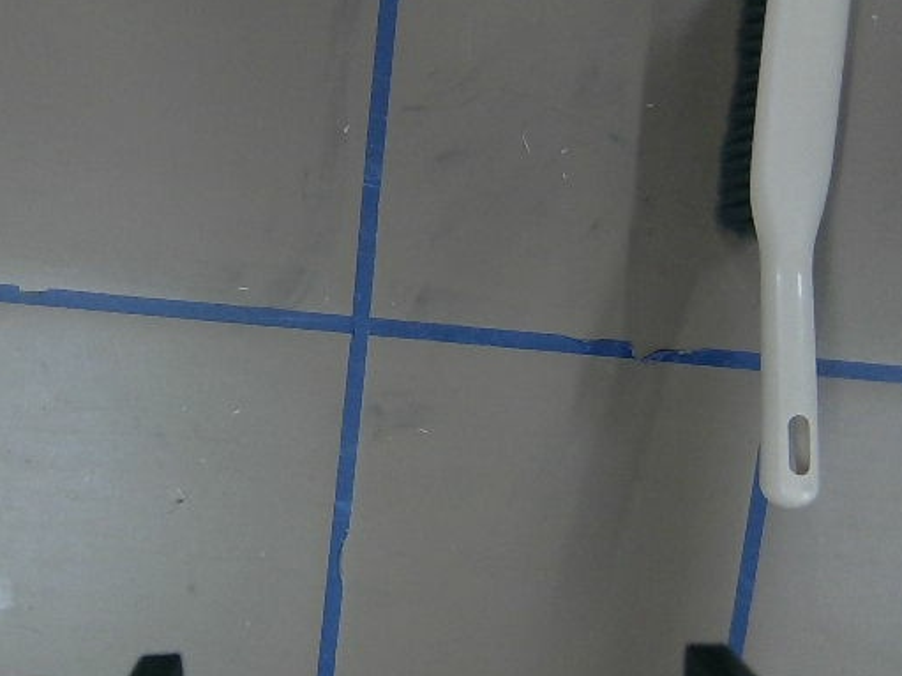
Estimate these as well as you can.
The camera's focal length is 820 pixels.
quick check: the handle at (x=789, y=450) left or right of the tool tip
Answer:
Hmm, right.
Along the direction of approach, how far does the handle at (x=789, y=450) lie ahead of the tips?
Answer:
About 218 millimetres, forward only.
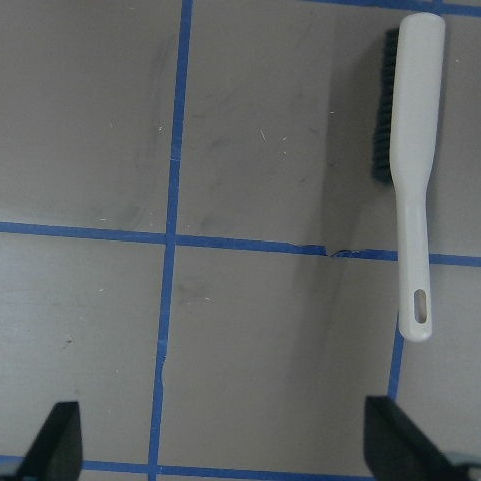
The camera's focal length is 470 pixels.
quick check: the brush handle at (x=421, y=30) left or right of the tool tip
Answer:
Hmm, right.
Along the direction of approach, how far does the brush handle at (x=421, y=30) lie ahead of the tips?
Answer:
About 254 millimetres, forward only.
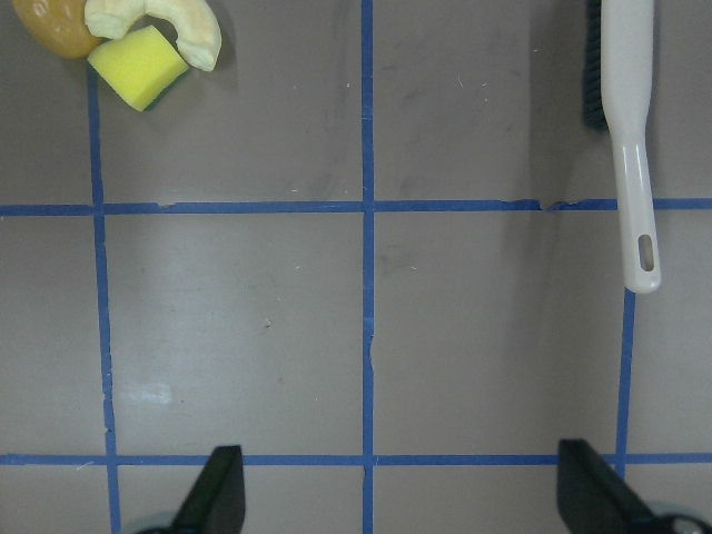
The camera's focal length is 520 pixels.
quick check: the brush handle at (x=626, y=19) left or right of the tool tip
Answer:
Hmm, right.
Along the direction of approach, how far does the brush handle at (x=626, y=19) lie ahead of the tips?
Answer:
About 260 millimetres, forward only.
